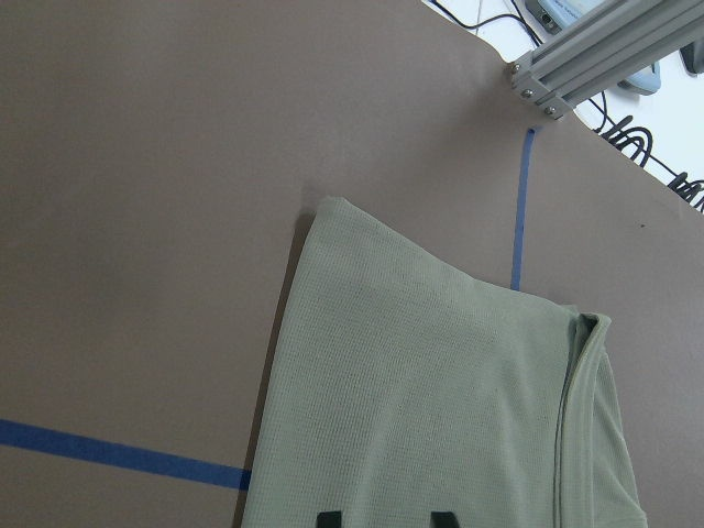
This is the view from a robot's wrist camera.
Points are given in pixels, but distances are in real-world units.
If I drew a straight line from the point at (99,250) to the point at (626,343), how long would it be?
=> 456 millimetres
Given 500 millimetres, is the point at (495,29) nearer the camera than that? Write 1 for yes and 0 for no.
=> 0
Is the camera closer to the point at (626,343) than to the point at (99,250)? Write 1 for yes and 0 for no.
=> 0
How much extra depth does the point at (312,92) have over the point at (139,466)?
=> 111 millimetres
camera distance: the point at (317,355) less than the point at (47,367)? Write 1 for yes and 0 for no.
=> 0
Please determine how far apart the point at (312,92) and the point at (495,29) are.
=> 435 millimetres
